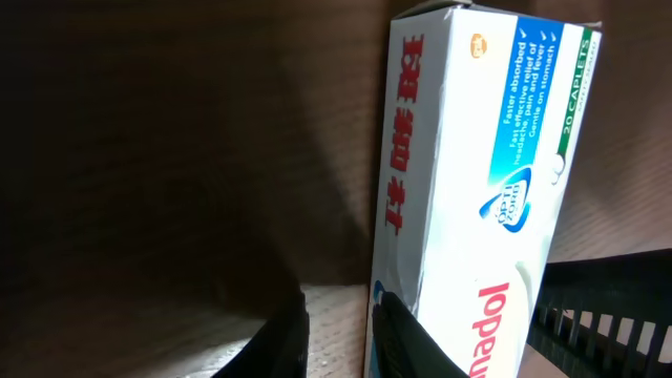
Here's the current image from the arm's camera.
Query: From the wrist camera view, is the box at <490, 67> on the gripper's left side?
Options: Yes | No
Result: No
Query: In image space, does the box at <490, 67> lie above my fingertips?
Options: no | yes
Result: yes
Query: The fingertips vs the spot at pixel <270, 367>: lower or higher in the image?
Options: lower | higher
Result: higher
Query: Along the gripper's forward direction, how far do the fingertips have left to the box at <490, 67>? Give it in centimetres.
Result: 0.7 cm.
